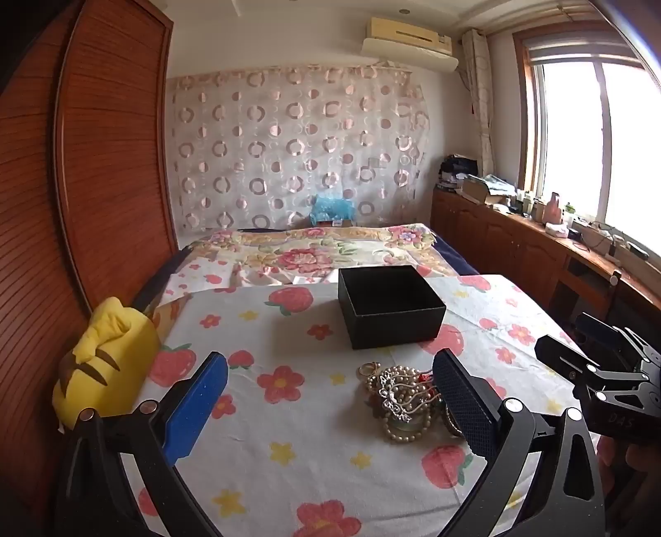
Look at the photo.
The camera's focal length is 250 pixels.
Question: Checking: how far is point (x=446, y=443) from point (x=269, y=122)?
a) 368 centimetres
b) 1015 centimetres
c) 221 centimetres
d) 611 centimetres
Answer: c

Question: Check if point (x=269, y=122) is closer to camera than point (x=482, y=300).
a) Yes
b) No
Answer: b

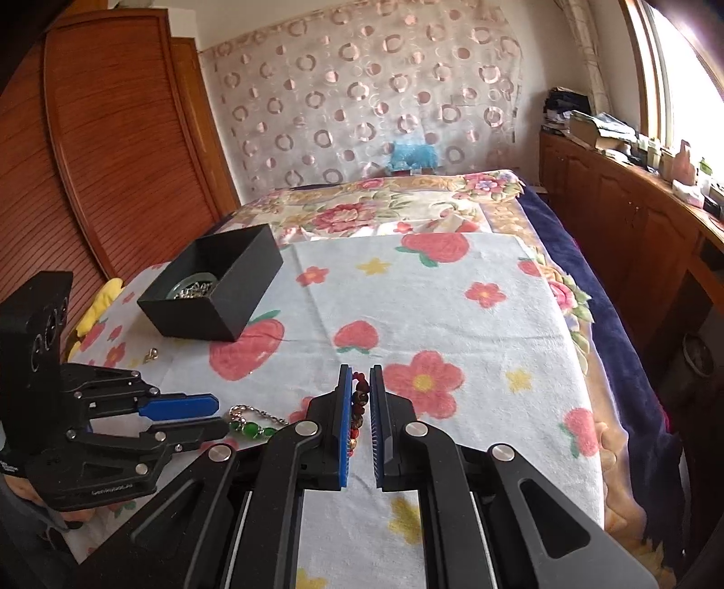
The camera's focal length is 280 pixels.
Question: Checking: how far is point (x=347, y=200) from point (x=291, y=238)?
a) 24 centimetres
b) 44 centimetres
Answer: b

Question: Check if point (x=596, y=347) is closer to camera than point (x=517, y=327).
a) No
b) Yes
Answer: a

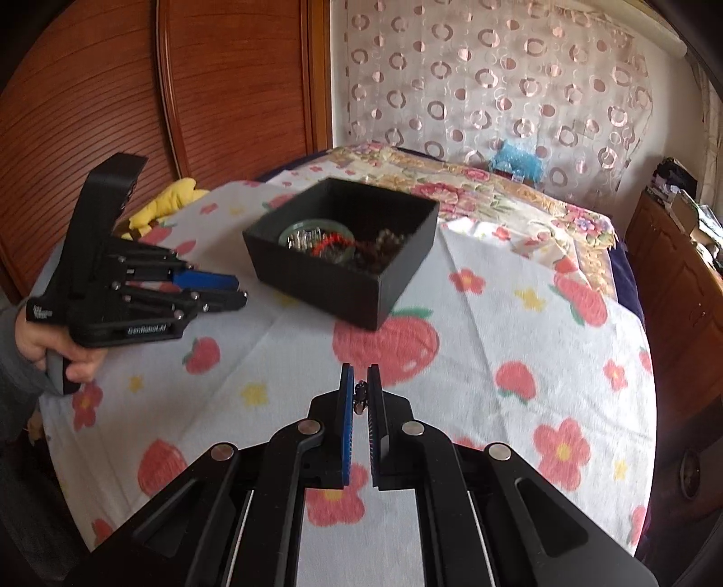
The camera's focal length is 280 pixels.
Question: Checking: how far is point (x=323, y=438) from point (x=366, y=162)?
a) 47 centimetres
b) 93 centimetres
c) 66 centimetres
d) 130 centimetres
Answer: d

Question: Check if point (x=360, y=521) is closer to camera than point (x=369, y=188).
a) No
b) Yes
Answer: b

